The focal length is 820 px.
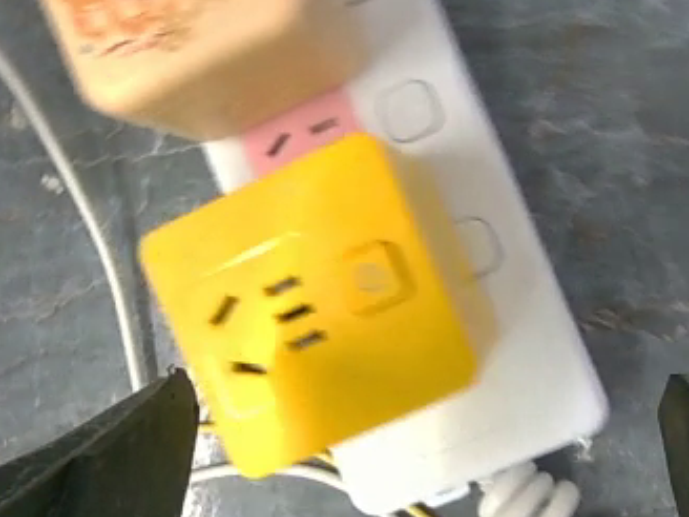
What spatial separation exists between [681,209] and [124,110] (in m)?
0.161

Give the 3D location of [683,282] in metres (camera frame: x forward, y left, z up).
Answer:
(0.242, -0.104, -0.007)

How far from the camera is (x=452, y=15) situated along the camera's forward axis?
25.6 centimetres

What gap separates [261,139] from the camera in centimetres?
23.8

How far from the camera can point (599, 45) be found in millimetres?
246

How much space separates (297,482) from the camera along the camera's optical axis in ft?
0.886

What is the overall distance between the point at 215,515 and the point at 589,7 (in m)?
0.203

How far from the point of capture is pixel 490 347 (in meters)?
0.223

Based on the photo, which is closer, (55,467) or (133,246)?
(55,467)

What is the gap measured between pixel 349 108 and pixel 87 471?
14.7 centimetres

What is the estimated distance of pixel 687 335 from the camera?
0.793ft

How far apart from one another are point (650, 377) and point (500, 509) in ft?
0.206

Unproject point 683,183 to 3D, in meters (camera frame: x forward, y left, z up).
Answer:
(0.241, -0.104, 0.023)

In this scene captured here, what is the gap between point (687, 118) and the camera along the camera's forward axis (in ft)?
0.790

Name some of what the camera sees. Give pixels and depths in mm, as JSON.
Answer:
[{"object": "yellow cube", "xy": [322, 297], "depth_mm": 174}]

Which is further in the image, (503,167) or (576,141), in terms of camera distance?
(576,141)

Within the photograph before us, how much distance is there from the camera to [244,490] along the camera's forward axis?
274mm

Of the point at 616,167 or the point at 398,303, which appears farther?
the point at 616,167
